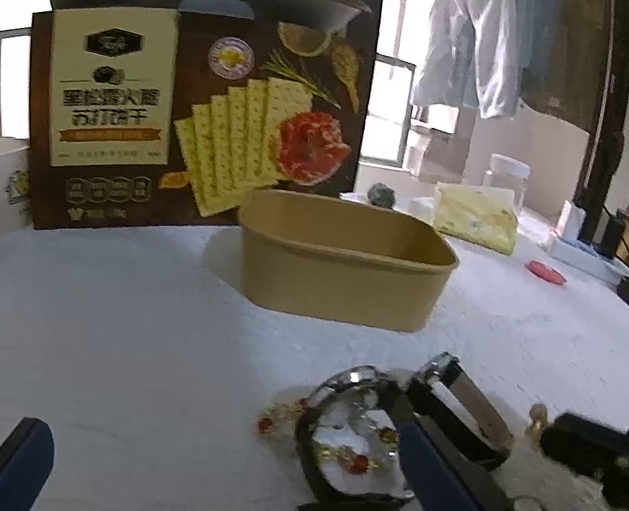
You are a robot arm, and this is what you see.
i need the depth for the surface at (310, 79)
38.4 cm from the camera.
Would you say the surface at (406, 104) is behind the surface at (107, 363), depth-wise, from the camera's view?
yes
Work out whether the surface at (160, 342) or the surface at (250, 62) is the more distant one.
Probably the surface at (250, 62).
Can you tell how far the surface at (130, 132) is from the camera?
33.2 cm, roughly.
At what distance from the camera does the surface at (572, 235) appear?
Its depth is about 55.9 cm.
